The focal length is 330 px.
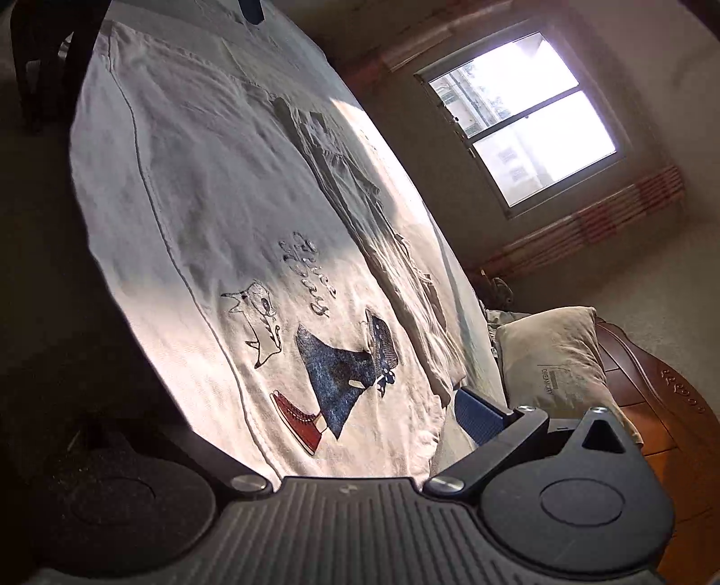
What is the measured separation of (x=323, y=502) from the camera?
53 mm

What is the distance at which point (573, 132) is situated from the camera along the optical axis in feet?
6.619

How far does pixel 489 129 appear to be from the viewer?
225.8 centimetres

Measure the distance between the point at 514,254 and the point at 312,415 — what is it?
247.2cm

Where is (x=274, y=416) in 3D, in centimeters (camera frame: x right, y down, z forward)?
(-3.8, 5.5, 16.3)

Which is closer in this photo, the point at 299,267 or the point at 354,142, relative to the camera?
the point at 299,267

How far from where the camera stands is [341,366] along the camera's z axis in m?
0.240

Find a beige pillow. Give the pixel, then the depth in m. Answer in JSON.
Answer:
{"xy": [553, 360], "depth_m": 0.839}

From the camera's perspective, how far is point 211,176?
0.668 ft

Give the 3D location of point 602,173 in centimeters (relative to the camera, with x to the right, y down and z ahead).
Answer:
(207.1, -110.9, 197.5)

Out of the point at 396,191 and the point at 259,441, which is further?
the point at 396,191

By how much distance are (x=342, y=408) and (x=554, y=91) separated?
3105mm

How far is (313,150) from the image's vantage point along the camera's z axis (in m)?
0.408

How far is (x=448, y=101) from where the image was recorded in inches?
90.38

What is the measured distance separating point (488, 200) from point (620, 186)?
121.7cm

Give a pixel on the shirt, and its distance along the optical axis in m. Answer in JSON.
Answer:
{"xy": [252, 216], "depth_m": 0.229}

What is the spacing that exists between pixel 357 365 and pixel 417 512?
0.206m

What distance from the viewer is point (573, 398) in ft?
2.282

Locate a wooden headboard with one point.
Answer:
(665, 386)

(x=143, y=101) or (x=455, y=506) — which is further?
(x=143, y=101)
